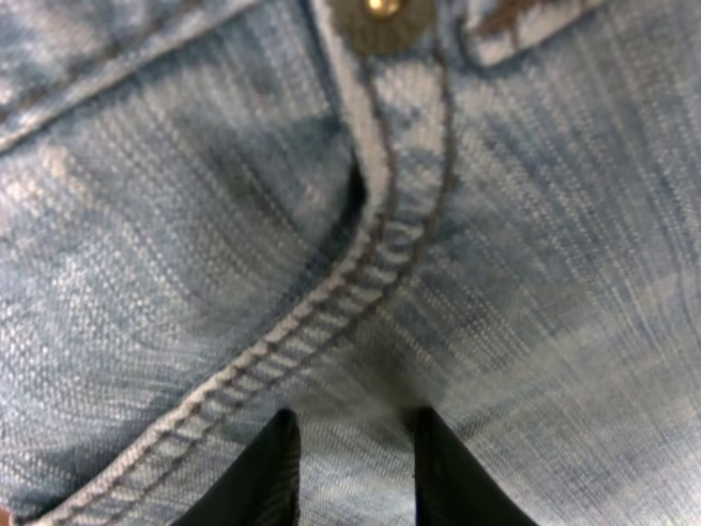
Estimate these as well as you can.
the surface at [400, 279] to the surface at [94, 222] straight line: 0.05 m
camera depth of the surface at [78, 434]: 0.09 m
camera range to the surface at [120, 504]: 0.10 m
